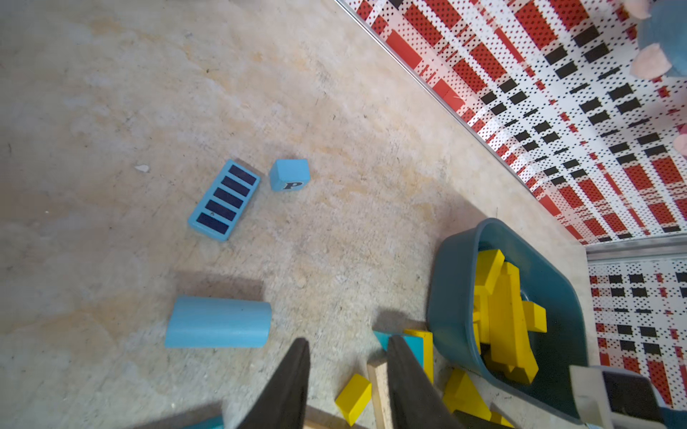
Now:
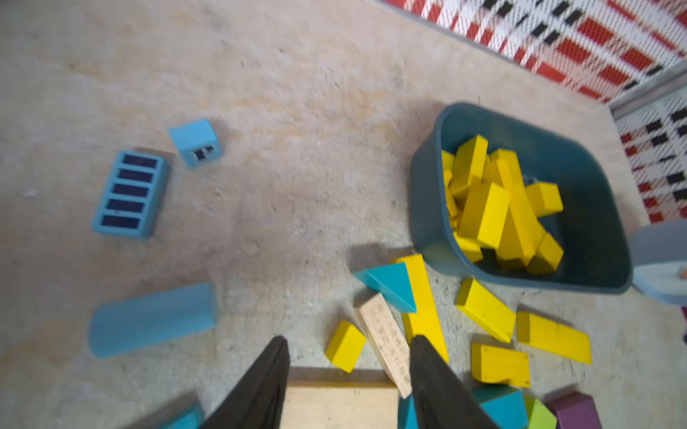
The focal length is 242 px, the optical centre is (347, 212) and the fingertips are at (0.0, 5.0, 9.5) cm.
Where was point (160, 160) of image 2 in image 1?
[257, 179]
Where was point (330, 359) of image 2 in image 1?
[338, 407]
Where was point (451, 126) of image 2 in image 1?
[480, 232]
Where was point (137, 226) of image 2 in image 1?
[225, 232]
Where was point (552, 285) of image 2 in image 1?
[523, 395]
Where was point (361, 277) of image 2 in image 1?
[380, 338]
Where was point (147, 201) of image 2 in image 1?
[238, 212]
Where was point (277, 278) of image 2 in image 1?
[314, 315]
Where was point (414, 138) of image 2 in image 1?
[444, 225]
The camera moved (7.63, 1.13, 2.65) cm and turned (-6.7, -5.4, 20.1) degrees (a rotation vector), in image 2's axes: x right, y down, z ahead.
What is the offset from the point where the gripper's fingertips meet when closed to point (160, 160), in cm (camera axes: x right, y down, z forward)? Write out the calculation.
Same point in image 1: (257, 179)
Lens distortion: small
Corrected for the turn = (257, 179) rotated by (6.7, 5.4, -20.1) degrees = (270, 181)
Shift in x = 270 − 160 = 110 px
Pixels from centre = 270 − 347 = -77 px
Depth = (focal length × move right − pixels from centre × move ahead) / shift = (242 × 7.63 − (-77) × 2.65) / 110 = (1846.46 − (-204.05)) / 110 = 2050.51 / 110 = 18.6 cm
Right of the camera ≈ -14.4 cm
Down from the camera ≈ -3.7 cm
Offset = (right, down, depth) − fingertips = (-14.4, -3.7, 18.6) − (0.0, 5.0, 9.5) = (-14.4, -8.7, 9.1) cm
Is that point where the fingertips would close? no
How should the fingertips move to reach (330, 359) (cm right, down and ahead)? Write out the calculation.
Same point in image 1: (338, 407)
Lens distortion: small
Corrected for the turn = (338, 407) rotated by (6.7, 5.4, -20.1) degrees = (419, 355)
Shift in x = 419 − 330 = 89 px
Pixels from centre = 419 − 347 = 72 px
Depth = (focal length × move right − pixels from centre × move ahead) / shift = (242 × 7.63 − 72 × 2.65) / 89 = (1846.46 − 190.8) / 89 = 1655.66 / 89 = 18.6 cm
Right of the camera ≈ -1.3 cm
Down from the camera ≈ 10.6 cm
Offset = (right, down, depth) − fingertips = (-1.3, 10.6, 18.6) − (0.0, 5.0, 9.5) = (-1.3, 5.6, 9.1) cm
Is that point where the fingertips would close? no
